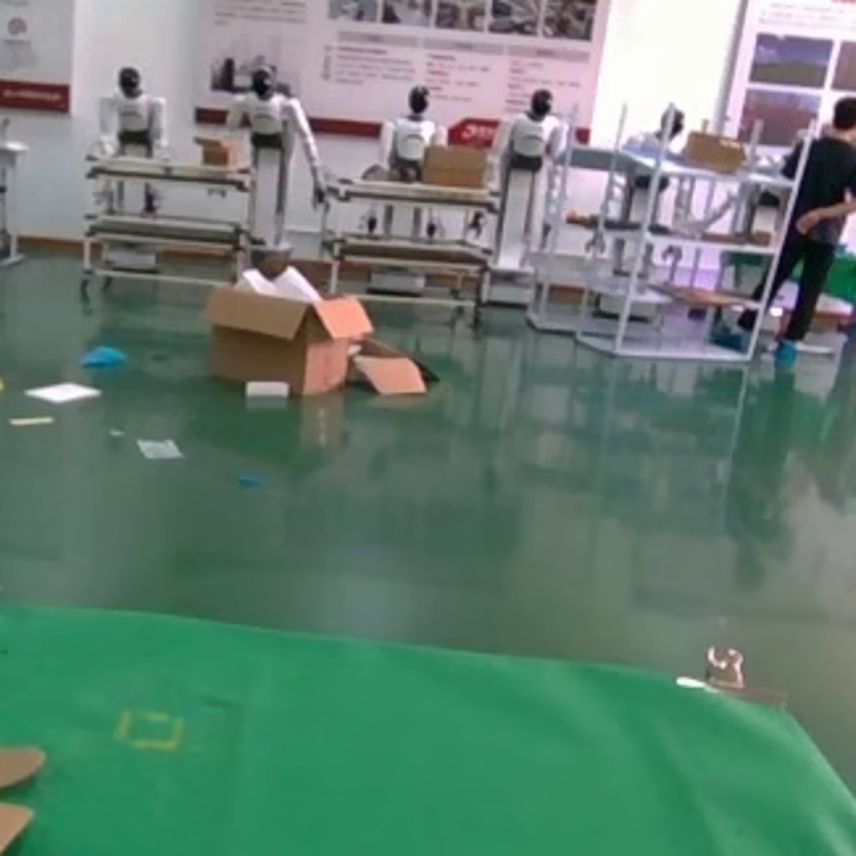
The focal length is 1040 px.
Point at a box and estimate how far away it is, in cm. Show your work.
Location: (267, 338)
Edges: (211, 334), (347, 348)
Size in pixels = √((347 − 211)² + (348 − 334)²) = 137 px
Actual size ≈ 58.3 cm
Distance = focal length × actual size / size in pixels = 1040 × 58.3 / 137 = 442.6 cm
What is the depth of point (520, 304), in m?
6.236
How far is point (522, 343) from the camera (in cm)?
576.2
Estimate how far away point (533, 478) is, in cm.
367.2
